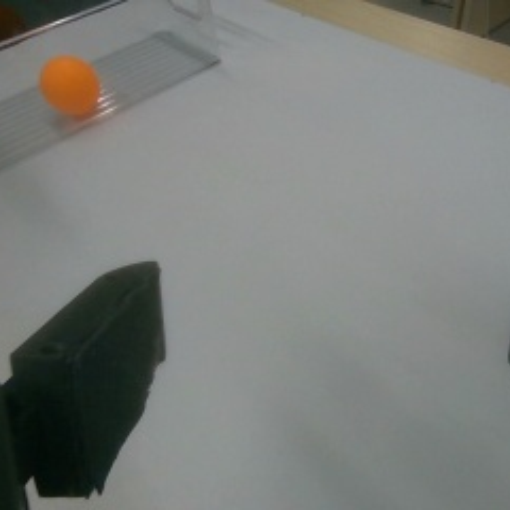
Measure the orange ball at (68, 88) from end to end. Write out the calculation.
Actual size: about 3.7 cm
Edges: (63, 110), (76, 59)
Size in pixels = sqrt((76 - 63)^2 + (110 - 59)^2) = 53 px
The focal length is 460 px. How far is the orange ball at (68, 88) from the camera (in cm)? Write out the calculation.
Depth = focal length * actual size / size in pixels = 460 * 3.7 / 53 = 32.1 cm
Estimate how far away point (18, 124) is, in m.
0.347
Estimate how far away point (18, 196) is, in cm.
29.7
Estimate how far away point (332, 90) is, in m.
0.351
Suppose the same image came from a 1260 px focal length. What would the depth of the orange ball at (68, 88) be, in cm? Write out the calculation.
Depth = focal length * actual size / size in pixels = 1260 * 3.7 / 53 = 88.0 cm
